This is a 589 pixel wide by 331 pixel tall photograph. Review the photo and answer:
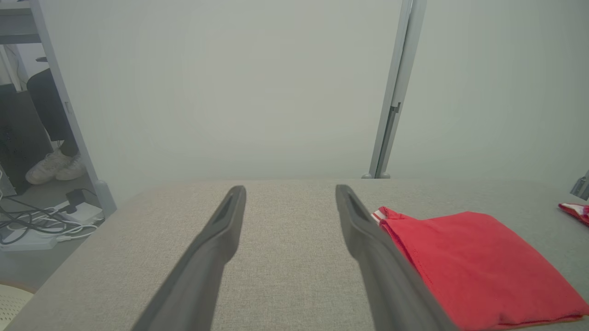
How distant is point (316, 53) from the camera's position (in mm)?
657

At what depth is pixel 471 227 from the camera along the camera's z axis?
30.7 centimetres

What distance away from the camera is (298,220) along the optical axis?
1.254 ft

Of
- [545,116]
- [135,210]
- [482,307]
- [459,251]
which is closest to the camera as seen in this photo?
[482,307]

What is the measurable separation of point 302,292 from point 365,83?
65.5 cm

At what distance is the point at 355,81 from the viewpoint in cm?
70.4

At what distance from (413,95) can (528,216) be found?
0.482 metres

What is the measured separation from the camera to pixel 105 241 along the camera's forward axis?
1.137ft

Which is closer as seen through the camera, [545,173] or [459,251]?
[459,251]

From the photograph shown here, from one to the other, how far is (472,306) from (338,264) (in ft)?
0.489

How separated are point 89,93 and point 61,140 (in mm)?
1122

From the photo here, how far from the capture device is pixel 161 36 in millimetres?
595

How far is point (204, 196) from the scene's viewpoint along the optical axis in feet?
1.503

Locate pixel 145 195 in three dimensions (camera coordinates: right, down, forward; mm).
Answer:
(-326, 44, 486)

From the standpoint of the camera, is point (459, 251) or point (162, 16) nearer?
point (459, 251)

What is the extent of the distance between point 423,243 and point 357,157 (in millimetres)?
565

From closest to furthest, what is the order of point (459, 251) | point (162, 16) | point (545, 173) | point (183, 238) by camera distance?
point (459, 251)
point (183, 238)
point (162, 16)
point (545, 173)

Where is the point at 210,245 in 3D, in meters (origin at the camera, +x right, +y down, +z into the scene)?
(-0.026, 0.022, 0.071)

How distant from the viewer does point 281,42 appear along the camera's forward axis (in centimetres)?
63.7

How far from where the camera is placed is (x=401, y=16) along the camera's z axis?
0.630 metres

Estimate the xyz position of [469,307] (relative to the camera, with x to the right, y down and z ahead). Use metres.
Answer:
(0.185, 0.140, 0.228)

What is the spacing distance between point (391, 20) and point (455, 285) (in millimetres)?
698
